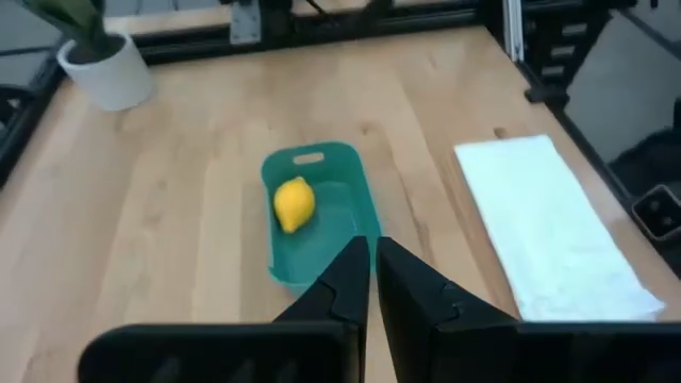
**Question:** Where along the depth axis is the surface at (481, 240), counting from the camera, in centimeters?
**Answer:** I'd estimate 35.3 cm.

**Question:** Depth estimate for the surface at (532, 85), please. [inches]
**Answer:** 19.6 in, roughly.

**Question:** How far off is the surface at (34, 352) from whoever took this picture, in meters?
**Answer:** The depth is 0.307 m.

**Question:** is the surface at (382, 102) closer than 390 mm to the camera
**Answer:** No.

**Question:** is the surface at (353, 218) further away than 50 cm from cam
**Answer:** No.

